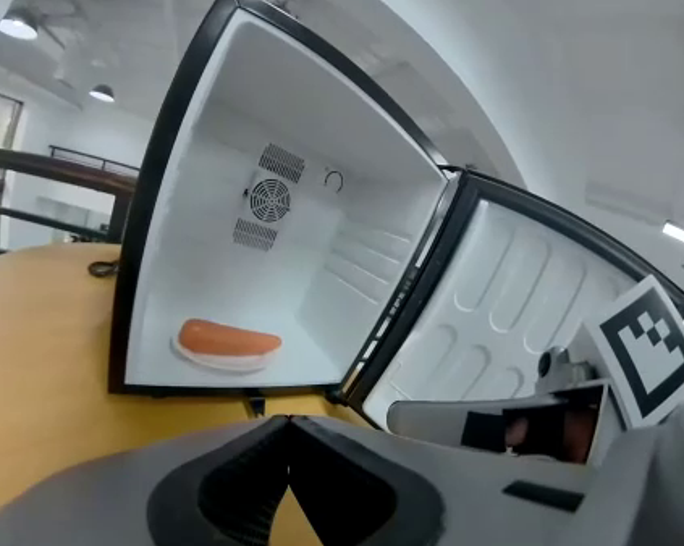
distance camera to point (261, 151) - 39.9 centimetres
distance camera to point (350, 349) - 45.7 centimetres
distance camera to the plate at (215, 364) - 29.8 centimetres
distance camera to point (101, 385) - 20.6 centimetres
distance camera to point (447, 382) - 36.2 centimetres
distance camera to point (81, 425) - 14.4 centimetres
